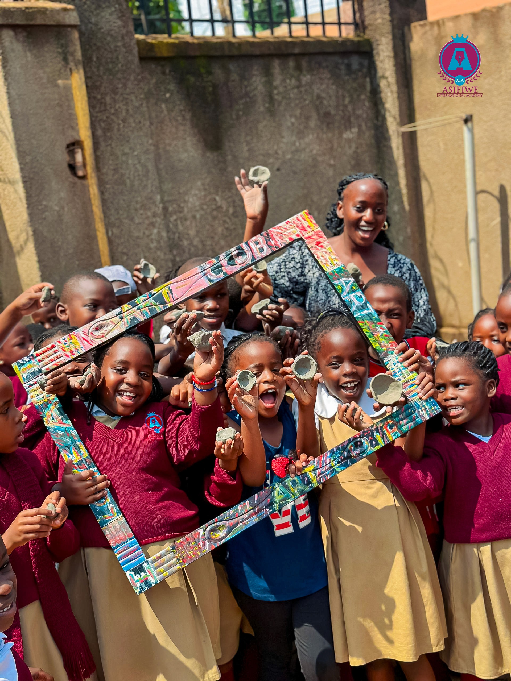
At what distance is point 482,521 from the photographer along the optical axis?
261 cm

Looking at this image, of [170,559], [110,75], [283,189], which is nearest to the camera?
[170,559]

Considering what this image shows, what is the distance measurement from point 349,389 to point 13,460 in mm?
1218

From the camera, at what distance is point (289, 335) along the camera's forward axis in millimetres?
2938

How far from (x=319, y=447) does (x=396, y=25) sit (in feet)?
16.6

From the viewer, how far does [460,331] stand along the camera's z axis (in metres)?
6.46

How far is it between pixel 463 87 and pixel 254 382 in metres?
4.78

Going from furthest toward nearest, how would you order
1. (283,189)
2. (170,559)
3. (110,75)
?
1. (283,189)
2. (110,75)
3. (170,559)

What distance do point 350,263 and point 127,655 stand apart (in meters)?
1.73

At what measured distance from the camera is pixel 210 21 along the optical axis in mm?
5699

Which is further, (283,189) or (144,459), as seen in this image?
(283,189)

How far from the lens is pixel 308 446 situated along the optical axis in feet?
8.36

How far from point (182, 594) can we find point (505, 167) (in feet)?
15.9

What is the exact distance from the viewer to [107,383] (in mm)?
2514

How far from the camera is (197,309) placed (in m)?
3.21

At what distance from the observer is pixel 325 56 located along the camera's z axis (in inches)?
242

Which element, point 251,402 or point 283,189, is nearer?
point 251,402

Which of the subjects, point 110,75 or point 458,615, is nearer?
point 458,615

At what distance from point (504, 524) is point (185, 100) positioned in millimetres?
4108

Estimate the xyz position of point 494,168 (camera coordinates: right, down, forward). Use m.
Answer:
(2.06, -1.48, 6.00)

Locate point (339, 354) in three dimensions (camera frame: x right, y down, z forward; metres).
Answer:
(0.32, 0.05, 2.63)

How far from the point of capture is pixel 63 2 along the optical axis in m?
4.66

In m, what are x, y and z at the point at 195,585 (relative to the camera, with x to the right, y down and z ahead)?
(-0.22, 0.89, 2.53)
